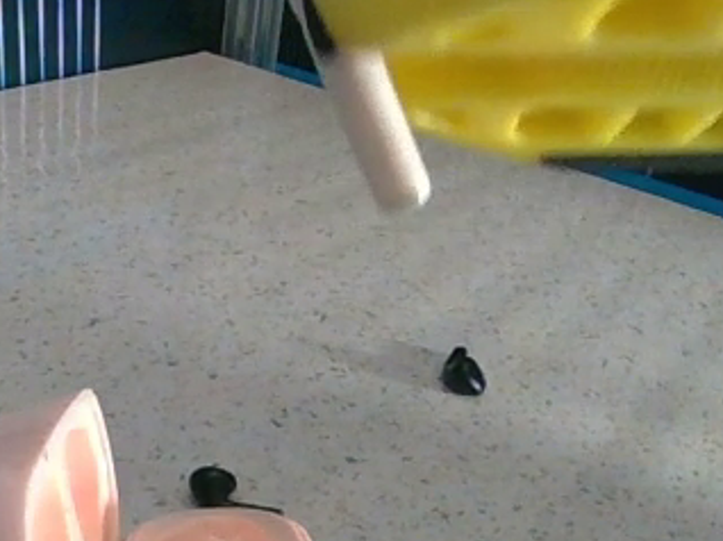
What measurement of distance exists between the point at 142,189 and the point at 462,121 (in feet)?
1.35

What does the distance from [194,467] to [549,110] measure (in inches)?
8.44

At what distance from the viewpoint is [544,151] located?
12.0 centimetres

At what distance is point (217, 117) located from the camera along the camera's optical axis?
25.02 inches

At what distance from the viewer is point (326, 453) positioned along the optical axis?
1.027ft

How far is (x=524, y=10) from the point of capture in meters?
0.08

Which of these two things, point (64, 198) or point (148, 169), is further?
point (148, 169)

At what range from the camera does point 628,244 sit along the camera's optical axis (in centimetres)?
54.4

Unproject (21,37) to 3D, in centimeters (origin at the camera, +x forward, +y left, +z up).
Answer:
(62.6, 24.3, 16.8)

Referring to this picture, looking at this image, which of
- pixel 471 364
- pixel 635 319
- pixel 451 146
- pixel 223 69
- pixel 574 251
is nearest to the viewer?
pixel 471 364

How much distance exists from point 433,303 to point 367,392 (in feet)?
0.29

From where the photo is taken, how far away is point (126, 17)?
2.320 ft

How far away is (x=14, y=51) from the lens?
24.62 inches

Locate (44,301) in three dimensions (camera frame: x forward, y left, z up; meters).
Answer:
(0.371, 0.138, -0.013)

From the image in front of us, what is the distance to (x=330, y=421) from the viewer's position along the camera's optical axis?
33.1 cm

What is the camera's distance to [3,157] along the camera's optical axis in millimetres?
508

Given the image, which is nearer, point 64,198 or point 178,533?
point 178,533

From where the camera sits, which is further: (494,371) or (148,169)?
(148,169)

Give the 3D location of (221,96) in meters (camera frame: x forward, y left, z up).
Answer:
(0.682, 0.107, 0.131)

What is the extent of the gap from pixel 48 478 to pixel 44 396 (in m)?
0.26

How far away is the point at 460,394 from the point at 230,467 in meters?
0.11

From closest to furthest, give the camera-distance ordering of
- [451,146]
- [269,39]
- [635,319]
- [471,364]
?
[471,364] → [635,319] → [451,146] → [269,39]

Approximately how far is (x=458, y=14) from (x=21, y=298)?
329mm
